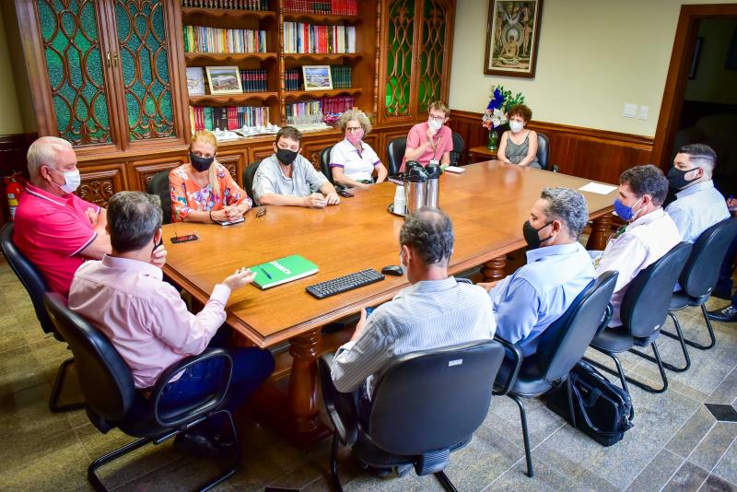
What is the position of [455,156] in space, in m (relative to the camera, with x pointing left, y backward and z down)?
(-0.83, -5.15, -0.86)

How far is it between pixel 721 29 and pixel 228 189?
6.23 metres

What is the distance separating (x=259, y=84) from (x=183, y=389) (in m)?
3.85

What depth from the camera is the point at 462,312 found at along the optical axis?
61.3 inches

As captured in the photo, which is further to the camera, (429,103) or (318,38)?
(429,103)

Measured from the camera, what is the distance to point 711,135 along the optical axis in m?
6.04

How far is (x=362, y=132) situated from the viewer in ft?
13.4

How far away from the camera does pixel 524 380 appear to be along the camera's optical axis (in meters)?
2.12

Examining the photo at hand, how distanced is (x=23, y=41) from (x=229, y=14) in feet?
5.23

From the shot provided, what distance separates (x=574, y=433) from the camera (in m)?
2.49

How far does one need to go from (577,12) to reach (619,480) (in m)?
4.49

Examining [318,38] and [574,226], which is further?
[318,38]

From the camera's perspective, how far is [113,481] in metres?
2.12

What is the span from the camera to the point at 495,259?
9.41 ft

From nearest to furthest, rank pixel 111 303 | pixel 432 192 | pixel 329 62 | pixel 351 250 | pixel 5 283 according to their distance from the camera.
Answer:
pixel 111 303, pixel 351 250, pixel 432 192, pixel 5 283, pixel 329 62

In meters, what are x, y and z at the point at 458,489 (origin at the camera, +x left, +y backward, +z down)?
(-0.36, -2.14, 0.97)

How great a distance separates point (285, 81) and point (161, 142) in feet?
4.72

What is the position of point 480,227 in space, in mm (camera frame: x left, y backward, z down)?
(-633, -3055, -107)

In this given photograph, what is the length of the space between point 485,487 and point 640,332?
3.30ft

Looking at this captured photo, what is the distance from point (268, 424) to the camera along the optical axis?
2.46 metres

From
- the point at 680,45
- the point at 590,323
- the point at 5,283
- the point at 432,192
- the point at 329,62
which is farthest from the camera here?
the point at 329,62

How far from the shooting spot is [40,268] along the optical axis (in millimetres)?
2258

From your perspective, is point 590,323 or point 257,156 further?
point 257,156
